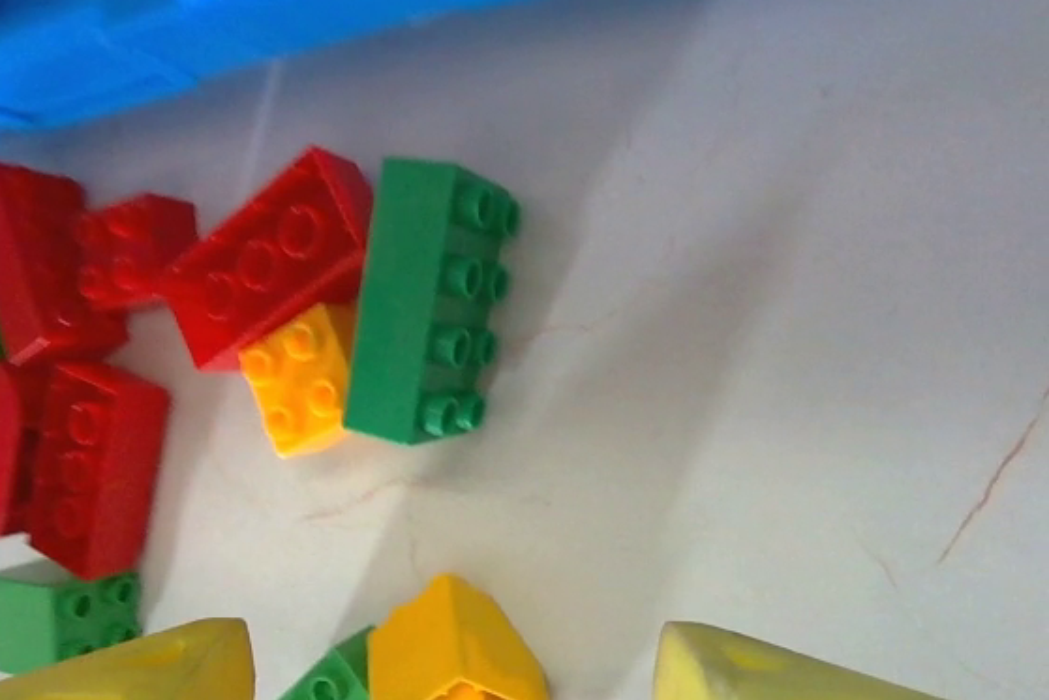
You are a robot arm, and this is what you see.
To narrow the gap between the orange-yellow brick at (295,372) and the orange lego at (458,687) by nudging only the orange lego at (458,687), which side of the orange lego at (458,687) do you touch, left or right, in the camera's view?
Right
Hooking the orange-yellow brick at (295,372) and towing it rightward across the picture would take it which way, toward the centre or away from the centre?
Toward the centre
